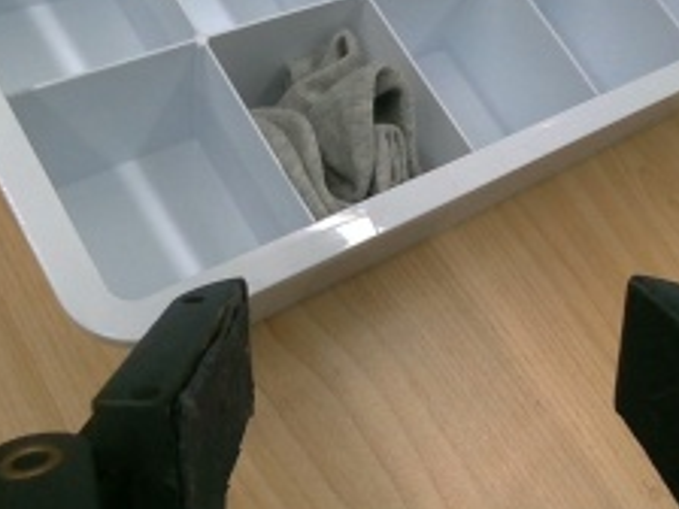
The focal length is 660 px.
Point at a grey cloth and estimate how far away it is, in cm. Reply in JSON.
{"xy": [341, 125], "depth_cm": 19.8}
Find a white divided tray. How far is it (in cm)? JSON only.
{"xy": [116, 25], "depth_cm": 24.8}
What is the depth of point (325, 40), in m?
0.23
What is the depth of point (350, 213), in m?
0.16
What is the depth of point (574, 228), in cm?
27.9
